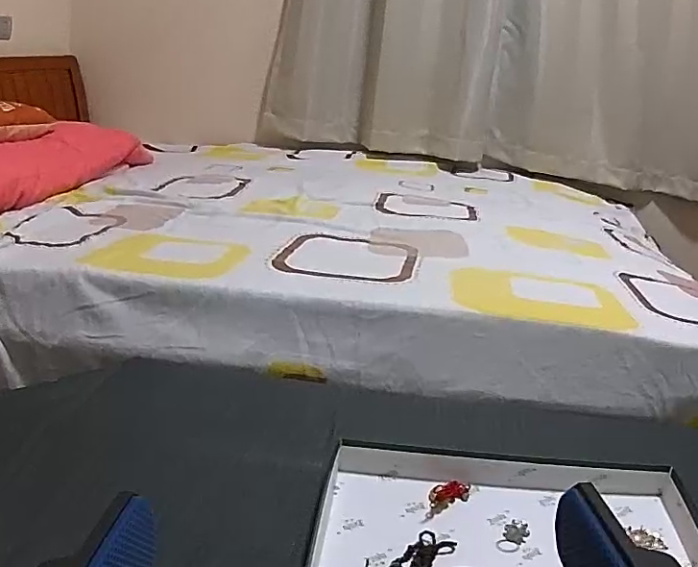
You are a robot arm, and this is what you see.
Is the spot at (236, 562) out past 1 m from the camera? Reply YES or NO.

NO

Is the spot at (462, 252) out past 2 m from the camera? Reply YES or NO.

NO

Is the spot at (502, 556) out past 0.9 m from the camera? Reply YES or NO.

NO

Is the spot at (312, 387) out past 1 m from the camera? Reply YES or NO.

NO

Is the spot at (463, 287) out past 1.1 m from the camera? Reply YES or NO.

NO

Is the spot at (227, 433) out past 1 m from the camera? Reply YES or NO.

NO

